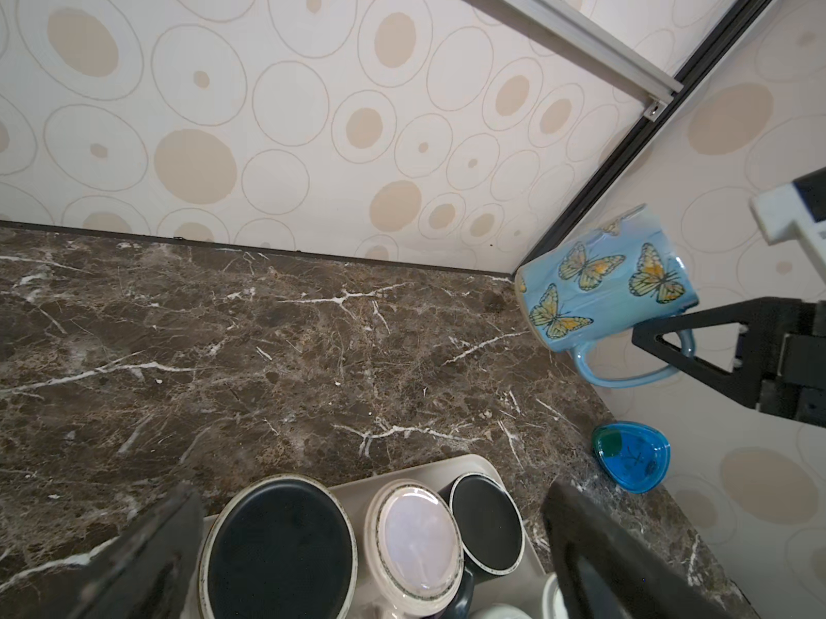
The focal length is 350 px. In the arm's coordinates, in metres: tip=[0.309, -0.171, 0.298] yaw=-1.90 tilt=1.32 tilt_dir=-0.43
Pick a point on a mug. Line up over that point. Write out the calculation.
Mug: pixel (603, 284)
Where the gripper would land: below the image
Gap right in the image ≈ 0.192 m
Gap up in the image ≈ 0.175 m
Image right, in the arm's axes = (cos(yaw), sin(yaw)) = (cos(-1.90), sin(-1.90)) = (-0.323, -0.946)
Image up, in the arm's axes = (-sin(yaw), cos(yaw)) = (0.946, -0.323)
Move = gap right × image right + gap up × image up = 0.192 × (-0.323, -0.946) + 0.175 × (0.946, -0.323) = (0.104, -0.238) m
New position = tip + move = (0.309, -0.171) + (0.104, -0.238) = (0.413, -0.409) m
Length of the move = √(0.104² + (-0.238)²) = 0.260 m
Already lined up (within 0.02 m)? 0.260 ≥ 0.02, so no
